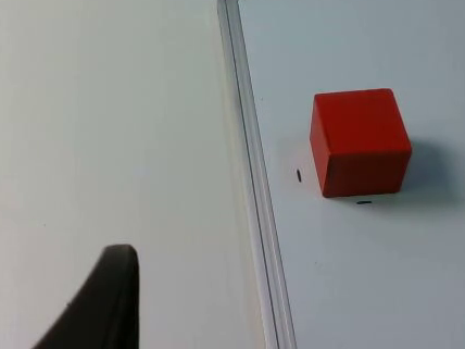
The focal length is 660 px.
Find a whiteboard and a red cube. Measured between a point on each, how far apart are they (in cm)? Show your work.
Whiteboard: at (402, 270), depth: about 40.9 cm
Red cube: at (359, 139), depth: about 41.0 cm
Gap in the image plane: about 8.3 cm
Depth gap = 41.0 - 40.9 = 0.1 cm
Total distance = sqrt(gap in the image plane^2 + depth gap^2) = sqrt(8.3^2 + 0.1^2) = 8.3 cm
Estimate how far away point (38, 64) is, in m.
0.555
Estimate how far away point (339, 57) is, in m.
0.531
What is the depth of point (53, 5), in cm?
60.5
